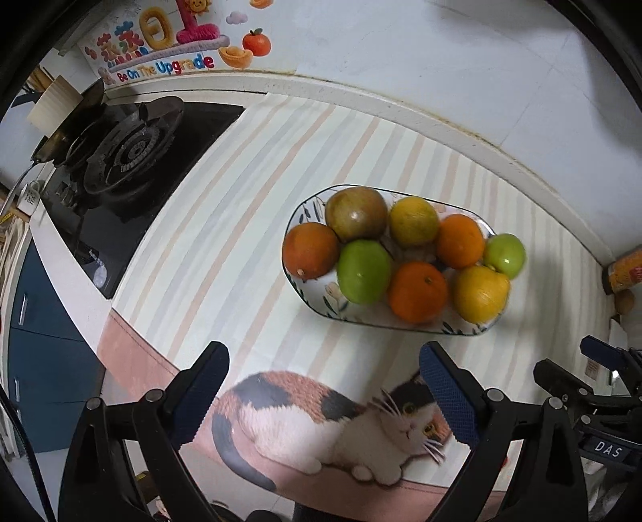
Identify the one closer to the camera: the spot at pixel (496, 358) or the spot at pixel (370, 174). spot at pixel (496, 358)
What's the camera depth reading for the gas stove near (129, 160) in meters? 0.324
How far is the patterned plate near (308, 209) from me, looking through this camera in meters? 0.275
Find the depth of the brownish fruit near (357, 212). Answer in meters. 0.225
